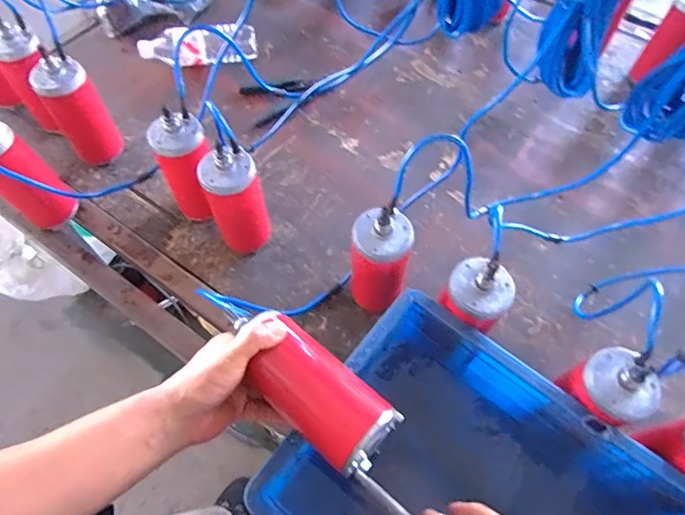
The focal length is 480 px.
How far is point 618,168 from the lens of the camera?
0.852 meters

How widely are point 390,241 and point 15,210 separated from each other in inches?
23.98

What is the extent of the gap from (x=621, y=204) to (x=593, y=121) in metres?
0.188

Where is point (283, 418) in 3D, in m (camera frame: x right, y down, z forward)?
(-0.064, 0.173, 0.519)

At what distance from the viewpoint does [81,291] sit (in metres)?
1.499

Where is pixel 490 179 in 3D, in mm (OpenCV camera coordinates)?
(256, -134, 830)

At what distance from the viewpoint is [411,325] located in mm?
618

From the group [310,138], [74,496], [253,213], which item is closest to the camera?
[74,496]

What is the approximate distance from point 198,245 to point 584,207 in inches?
25.43

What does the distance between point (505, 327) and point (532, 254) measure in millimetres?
132

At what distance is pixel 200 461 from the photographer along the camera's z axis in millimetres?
1402

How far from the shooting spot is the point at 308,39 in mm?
996

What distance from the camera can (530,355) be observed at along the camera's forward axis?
0.684 meters

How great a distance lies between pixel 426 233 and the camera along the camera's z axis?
2.636 ft

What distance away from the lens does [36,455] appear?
0.377 meters

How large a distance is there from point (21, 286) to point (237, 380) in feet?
3.883

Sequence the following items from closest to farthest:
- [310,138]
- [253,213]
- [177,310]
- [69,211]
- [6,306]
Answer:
[253,213] → [69,211] → [310,138] → [177,310] → [6,306]

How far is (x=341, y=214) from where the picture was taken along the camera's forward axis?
0.804 metres

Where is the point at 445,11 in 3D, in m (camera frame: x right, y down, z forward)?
(0.113, -0.268, 0.526)

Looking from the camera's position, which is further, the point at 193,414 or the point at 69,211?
the point at 69,211

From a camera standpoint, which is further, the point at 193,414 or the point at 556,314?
the point at 556,314

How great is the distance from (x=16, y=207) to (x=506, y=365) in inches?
29.79

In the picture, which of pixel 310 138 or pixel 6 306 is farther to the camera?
pixel 6 306
